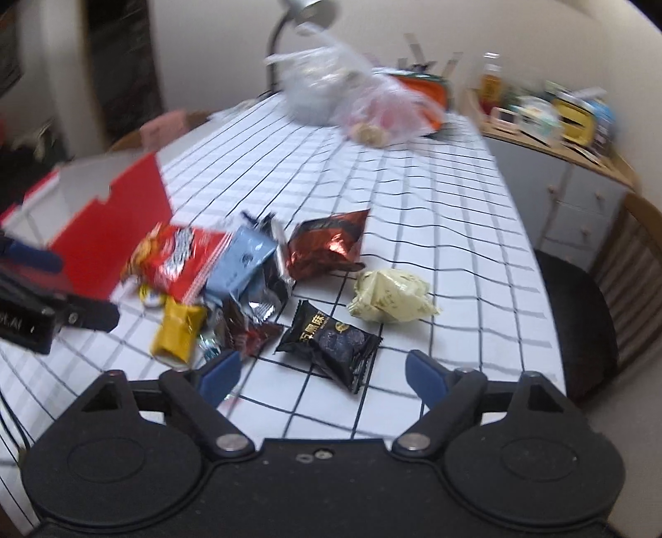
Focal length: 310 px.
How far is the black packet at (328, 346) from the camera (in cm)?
23.7
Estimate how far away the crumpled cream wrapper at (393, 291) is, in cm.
24.8
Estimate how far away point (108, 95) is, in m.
2.345
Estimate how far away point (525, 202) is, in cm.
74.0
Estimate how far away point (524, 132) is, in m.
0.666
